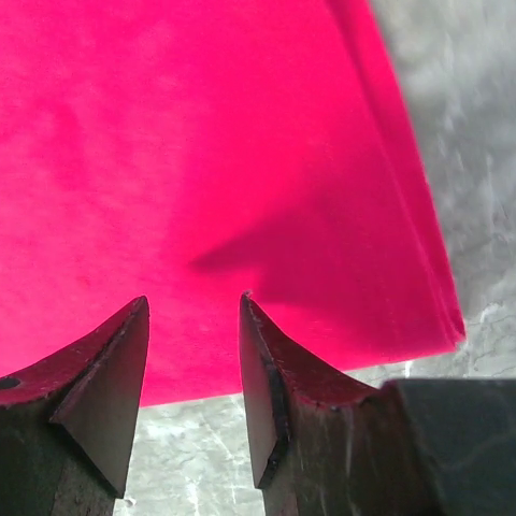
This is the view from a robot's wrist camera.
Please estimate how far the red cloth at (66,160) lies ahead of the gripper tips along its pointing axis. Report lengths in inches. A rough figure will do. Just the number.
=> 2
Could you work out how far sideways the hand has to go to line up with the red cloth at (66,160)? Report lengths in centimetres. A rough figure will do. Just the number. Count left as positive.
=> 5
